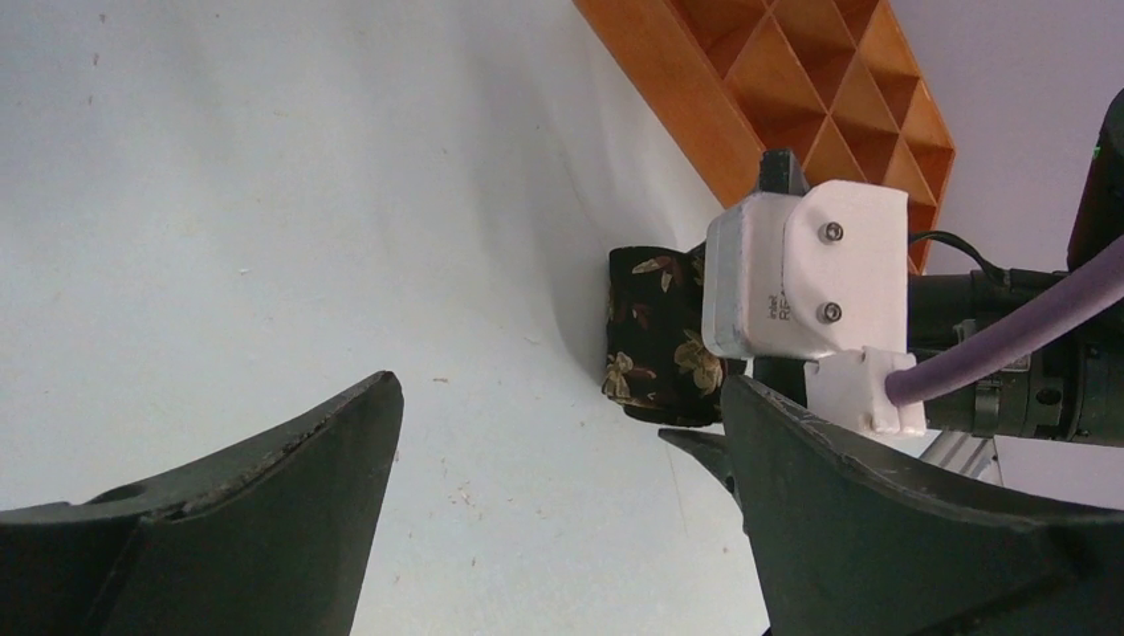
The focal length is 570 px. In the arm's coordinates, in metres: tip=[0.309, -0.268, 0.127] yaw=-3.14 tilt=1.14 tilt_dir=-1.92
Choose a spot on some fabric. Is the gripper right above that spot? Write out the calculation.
Fabric: pixel (666, 376)
Where the gripper would land: (390, 392)
Offset right in the image ~ 0.109 m
Offset up in the image ~ 0.008 m
Image right, in the arm's axes = (cos(yaw), sin(yaw)) = (cos(-3.14), sin(-3.14)) = (-1.000, -0.002)
Image up, in the arm's axes = (-sin(yaw), cos(yaw)) = (0.002, -1.000)
Move = offset right * image right + offset up * image up = 0.109 * (-1.000, -0.002) + 0.008 * (0.002, -1.000) = (-0.109, -0.008) m
Target = tip + move = (0.309, -0.268) + (-0.109, -0.008) = (0.200, -0.276) m
Distance to move = sqrt((-0.109)**2 + (-0.008)**2) = 0.109 m
Lined up (within 0.02 m)? 0.109 >= 0.02, so no
